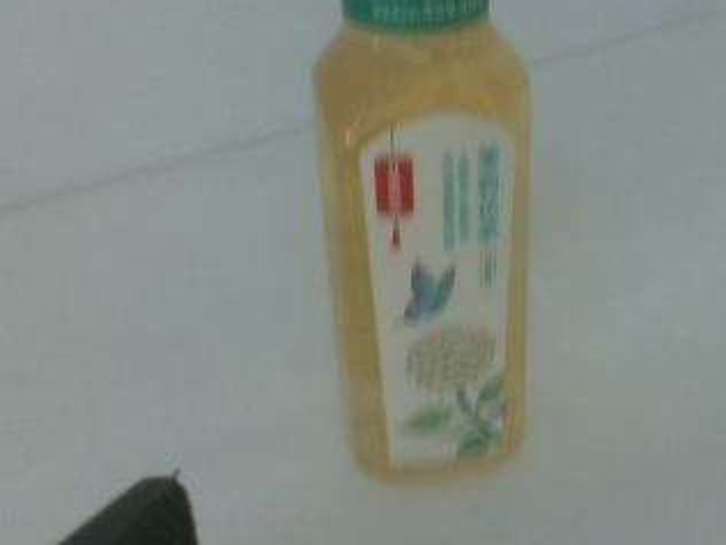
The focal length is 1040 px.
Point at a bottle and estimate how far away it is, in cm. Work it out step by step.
Location: (419, 72)
Endpoints: (321, 174), (528, 161)
Size in pixels = sqrt((528 - 321)**2 + (174 - 161)**2) = 207 px
Real size ~ 5.7 cm
Depth = focal length * real size / size in pixels = 1040 * 5.7 / 207 = 28.6 cm
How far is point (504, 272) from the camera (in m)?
0.307
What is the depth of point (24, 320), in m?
0.429
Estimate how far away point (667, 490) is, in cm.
34.4
